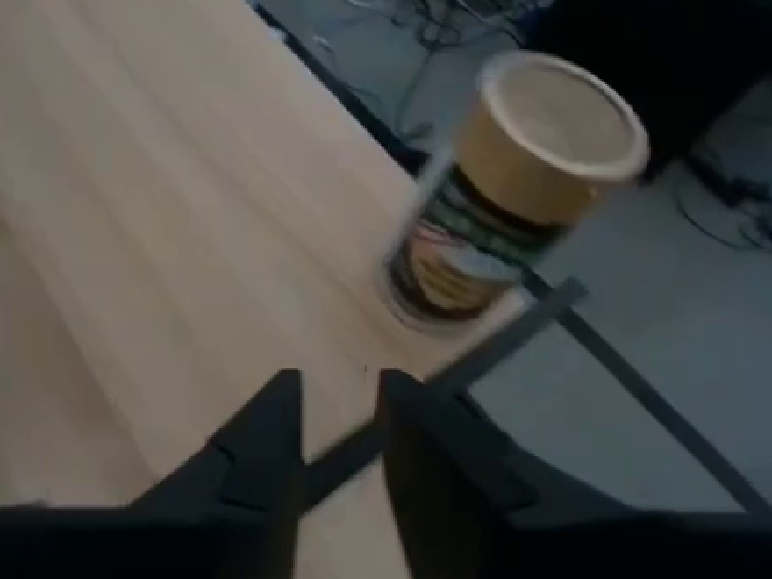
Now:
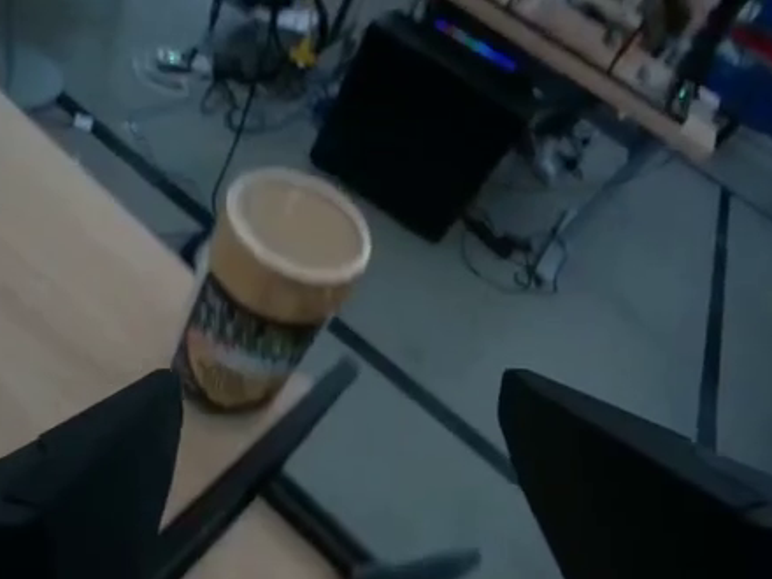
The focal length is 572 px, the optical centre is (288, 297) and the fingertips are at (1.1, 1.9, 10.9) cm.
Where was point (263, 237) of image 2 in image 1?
[522, 123]
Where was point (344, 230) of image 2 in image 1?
[614, 122]
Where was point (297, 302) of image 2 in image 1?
[548, 200]
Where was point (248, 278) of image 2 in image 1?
[497, 168]
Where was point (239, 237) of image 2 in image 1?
[498, 122]
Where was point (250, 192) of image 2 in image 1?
[512, 75]
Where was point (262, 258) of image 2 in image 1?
[520, 144]
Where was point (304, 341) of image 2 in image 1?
[541, 248]
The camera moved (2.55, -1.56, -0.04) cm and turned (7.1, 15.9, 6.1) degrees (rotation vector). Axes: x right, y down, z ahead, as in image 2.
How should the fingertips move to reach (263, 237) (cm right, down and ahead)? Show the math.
Same point in image 1: (522, 123)
Lens distortion: small
With the camera's turn undone = (522, 123) rotated by (-7.1, -15.9, -6.1) degrees = (334, 193)
Shift in x = 334 - 263 = 71 px
Pixels from centre = 334 - 288 = 46 px
Depth = (focal length × move right - pixels from centre × move ahead) / shift = (572 × 2.55 - 46 × (-0.04)) / 71 = (1458.6 - (-1.84)) / 71 = 1460.44 / 71 = 20.6 cm
Right of the camera = (x - centre x) × depth / focal length = (263 - 288) × 20.6 / 572 = -0.9 cm
Down from the camera = (y - centre y) × depth / focal length = (237 - 297) × 20.6 / 572 = -2.2 cm
Offset = (right, down, depth) - fingertips = (-0.9, -2.2, 20.6) - (1.1, 1.9, 10.9) = (-2.0, -4.1, 9.7) cm
Would the fingertips close on that exact spot? no
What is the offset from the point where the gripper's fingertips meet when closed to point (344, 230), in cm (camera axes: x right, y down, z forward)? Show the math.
Same point in image 1: (614, 122)
Lens distortion: small
With the camera's turn undone = (614, 122) rotated by (-7.1, -15.9, -6.1) degrees = (409, 190)
Shift in x = 409 - 344 = 65 px
Pixels from centre = 409 - 288 = 121 px
Depth = (focal length × move right - pixels from centre × move ahead) / shift = (572 × 2.55 - 121 × (-0.04)) / 65 = (1458.6 - (-4.84)) / 65 = 1463.44 / 65 = 22.5 cm
Right of the camera = (x - centre x) × depth / focal length = (344 - 288) × 22.5 / 572 = 2.2 cm
Down from the camera = (y - centre y) × depth / focal length = (230 - 297) × 22.5 / 572 = -2.6 cm
Offset = (right, down, depth) - fingertips = (2.2, -2.6, 22.5) - (1.1, 1.9, 10.9) = (1.1, -4.5, 11.6) cm
Would the fingertips close on that exact spot? no
